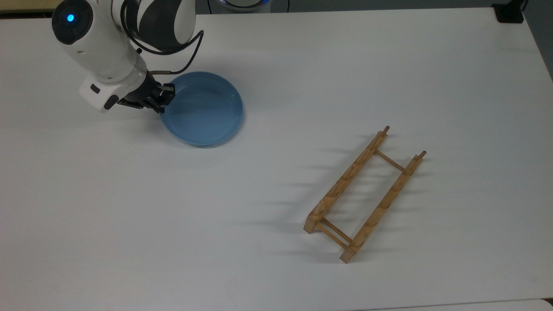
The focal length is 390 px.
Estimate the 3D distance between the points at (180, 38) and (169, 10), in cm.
4.6
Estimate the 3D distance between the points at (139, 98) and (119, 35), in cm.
16.4
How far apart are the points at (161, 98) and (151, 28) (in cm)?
27.2
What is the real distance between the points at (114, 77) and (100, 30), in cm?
10.7
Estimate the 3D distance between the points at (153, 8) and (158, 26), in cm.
2.9
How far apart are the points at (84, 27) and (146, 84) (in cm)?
19.6
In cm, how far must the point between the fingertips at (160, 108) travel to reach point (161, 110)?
1.5
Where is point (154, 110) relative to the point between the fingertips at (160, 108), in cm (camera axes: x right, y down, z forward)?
-0.7, 0.7, -1.9
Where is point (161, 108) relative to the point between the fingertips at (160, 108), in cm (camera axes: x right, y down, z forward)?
0.8, 0.3, -2.1
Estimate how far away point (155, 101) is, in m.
0.84
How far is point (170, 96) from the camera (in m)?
0.83
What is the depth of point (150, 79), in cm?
76.6
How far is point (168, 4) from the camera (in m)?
0.60
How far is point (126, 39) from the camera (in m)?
0.67
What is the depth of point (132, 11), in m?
0.61
